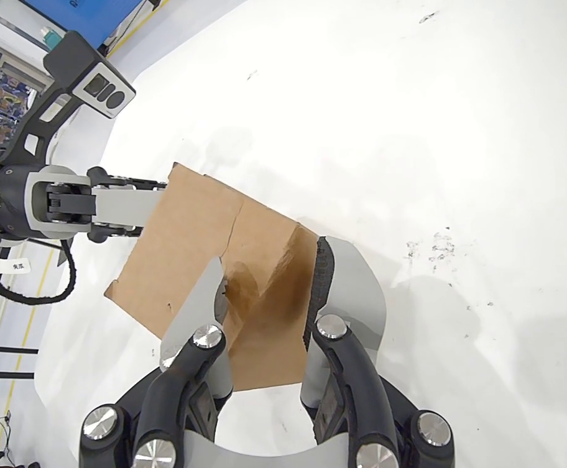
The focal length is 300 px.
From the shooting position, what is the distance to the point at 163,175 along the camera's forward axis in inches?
14.83

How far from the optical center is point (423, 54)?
19.8 cm

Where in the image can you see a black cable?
(72, 276)

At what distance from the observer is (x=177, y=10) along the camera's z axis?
2345 mm

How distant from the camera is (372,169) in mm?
193

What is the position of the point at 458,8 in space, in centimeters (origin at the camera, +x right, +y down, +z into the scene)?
(11.3, -14.7, 19.2)

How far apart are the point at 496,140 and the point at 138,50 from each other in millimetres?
3183

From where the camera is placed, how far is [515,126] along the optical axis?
149 mm

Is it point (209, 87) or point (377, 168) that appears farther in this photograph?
point (209, 87)

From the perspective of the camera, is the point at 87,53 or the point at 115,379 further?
the point at 115,379

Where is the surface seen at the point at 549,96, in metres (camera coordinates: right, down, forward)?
(0.132, -0.069, 0.143)

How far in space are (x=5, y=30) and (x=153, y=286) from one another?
4.449 metres

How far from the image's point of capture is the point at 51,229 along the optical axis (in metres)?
0.194

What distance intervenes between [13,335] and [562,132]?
3.327 m

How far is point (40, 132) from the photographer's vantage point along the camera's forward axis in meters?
0.238

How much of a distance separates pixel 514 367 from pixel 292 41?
1.031 ft

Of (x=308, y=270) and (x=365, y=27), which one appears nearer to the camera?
(x=308, y=270)

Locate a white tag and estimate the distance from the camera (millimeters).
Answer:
(18,265), 185 millimeters

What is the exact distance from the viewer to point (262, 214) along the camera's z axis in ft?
0.393
